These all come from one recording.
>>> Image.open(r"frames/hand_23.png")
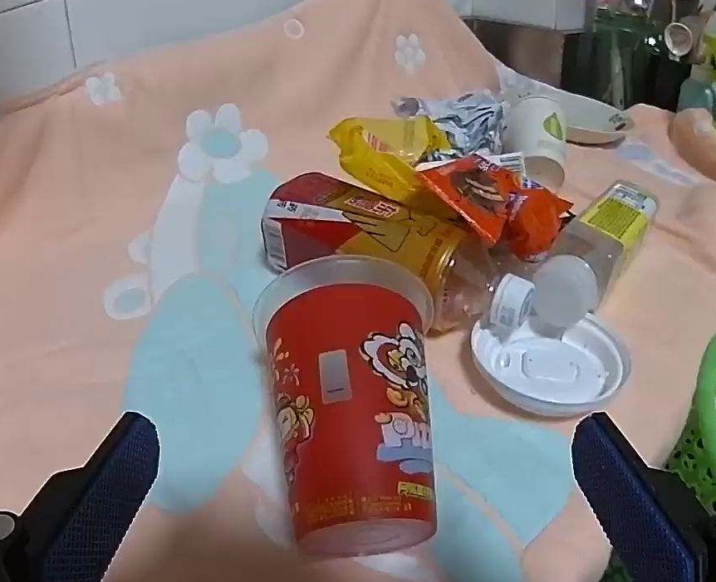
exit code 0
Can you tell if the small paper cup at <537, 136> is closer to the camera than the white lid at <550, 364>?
no
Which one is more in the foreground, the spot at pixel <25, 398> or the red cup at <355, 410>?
red cup at <355, 410>
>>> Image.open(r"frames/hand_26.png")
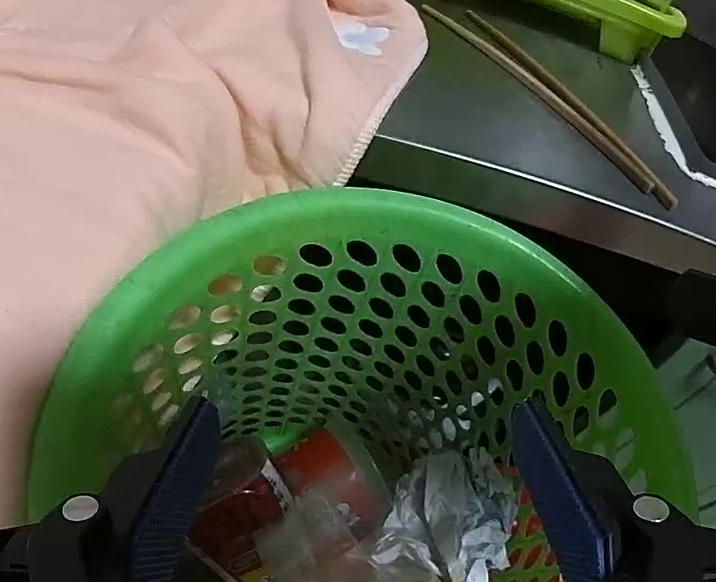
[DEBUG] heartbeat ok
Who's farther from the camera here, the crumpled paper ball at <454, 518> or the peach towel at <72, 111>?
crumpled paper ball
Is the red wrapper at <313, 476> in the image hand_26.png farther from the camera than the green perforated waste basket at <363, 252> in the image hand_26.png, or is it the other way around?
red wrapper
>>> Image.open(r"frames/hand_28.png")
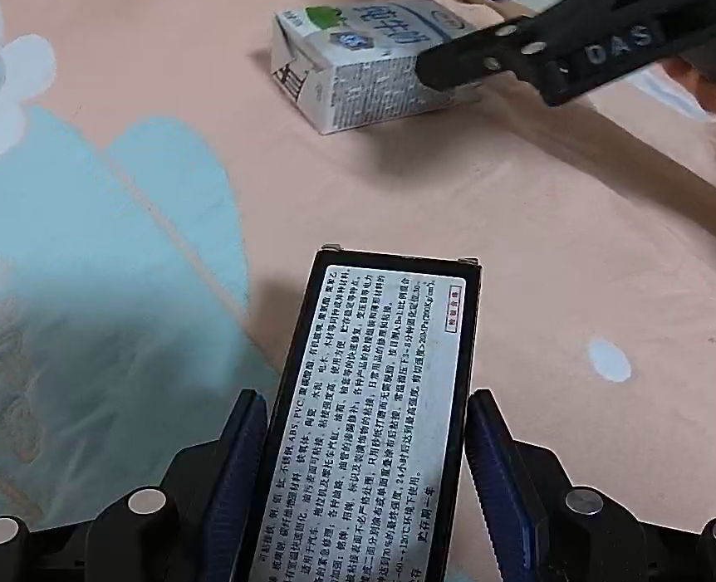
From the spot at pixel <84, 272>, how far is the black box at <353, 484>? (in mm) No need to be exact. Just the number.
134
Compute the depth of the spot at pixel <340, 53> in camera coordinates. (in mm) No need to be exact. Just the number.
213
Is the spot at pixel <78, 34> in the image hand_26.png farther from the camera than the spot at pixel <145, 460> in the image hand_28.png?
yes
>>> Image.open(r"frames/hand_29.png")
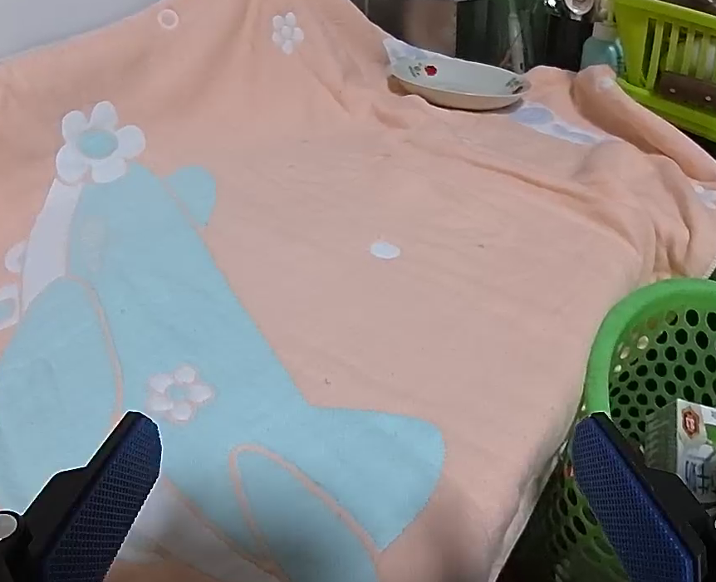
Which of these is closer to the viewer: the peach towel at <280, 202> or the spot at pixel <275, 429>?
spot at pixel <275, 429>
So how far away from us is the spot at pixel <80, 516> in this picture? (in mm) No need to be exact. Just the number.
75
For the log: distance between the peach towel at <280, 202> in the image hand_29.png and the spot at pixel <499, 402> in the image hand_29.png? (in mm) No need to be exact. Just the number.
244
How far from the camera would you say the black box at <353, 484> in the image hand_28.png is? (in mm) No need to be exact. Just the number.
100
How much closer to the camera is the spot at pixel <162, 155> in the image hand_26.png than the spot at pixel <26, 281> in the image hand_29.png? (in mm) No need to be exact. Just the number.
128
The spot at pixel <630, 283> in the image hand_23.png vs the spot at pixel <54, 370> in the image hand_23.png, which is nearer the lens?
spot at pixel <54, 370> in the image hand_23.png
